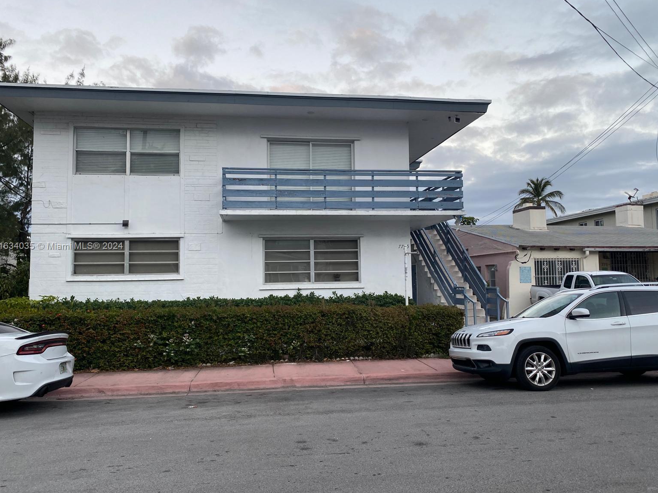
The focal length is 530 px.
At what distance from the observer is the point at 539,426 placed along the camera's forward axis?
6550mm

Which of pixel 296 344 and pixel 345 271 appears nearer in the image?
pixel 296 344

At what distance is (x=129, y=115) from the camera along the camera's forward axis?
46.6 ft

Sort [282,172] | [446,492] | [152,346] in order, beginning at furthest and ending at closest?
[282,172], [152,346], [446,492]

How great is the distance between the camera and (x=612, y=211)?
29.0m

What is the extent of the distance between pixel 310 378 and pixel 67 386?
162 inches

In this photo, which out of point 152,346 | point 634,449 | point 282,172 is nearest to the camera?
point 634,449

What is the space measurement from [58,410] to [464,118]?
12269 mm

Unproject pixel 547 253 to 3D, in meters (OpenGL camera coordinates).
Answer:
(7.80, -0.25, -18.90)

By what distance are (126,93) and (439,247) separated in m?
10.9

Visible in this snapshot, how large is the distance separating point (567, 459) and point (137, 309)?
1009 centimetres

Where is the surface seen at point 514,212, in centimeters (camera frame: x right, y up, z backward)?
(830, 152, -2362)

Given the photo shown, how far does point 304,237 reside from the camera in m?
14.7

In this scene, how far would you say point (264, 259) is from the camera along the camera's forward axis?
1451 centimetres

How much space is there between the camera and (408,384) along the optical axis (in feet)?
32.3

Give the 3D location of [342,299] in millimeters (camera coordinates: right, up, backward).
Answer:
(372, -1426, -14257)

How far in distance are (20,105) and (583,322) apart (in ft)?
45.3

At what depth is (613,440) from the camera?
5921 millimetres

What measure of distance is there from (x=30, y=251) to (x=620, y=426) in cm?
1389

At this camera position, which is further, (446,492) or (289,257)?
(289,257)

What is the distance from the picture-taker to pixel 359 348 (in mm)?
11881

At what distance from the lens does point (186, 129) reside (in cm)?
1437

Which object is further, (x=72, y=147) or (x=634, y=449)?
(x=72, y=147)
